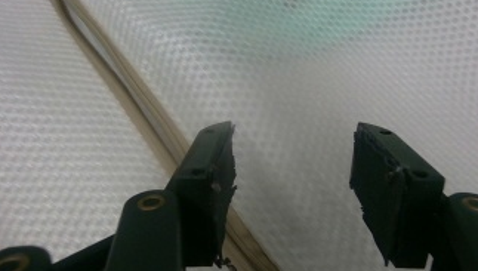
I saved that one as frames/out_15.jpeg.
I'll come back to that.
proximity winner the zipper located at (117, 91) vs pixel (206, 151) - Pixel (206, 151)
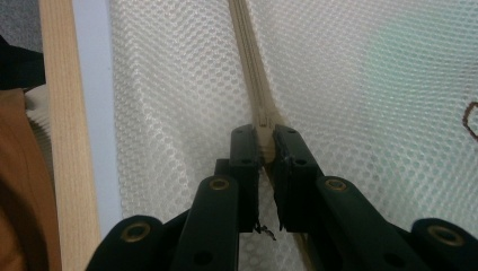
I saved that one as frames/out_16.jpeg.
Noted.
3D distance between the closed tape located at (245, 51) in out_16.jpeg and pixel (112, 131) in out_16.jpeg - 0.08 m
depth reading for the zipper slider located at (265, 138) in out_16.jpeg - 0.10 m
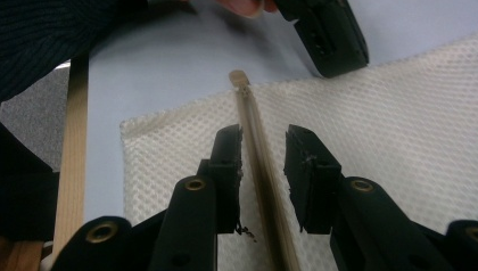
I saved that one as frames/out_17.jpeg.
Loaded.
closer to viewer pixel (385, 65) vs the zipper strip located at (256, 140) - The zipper strip located at (256, 140)
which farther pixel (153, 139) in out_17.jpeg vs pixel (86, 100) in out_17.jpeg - Pixel (86, 100) in out_17.jpeg
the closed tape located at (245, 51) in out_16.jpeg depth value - 0.13 m
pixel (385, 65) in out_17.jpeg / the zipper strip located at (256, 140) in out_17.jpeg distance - 0.10 m
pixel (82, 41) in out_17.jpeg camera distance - 0.18 m
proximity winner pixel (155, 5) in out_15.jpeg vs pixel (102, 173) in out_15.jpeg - Pixel (102, 173) in out_15.jpeg
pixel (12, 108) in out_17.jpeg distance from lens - 0.92 m
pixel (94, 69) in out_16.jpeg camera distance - 0.14 m
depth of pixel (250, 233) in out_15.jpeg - 0.13 m
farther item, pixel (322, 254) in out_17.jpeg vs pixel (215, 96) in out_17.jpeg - Pixel (215, 96) in out_17.jpeg
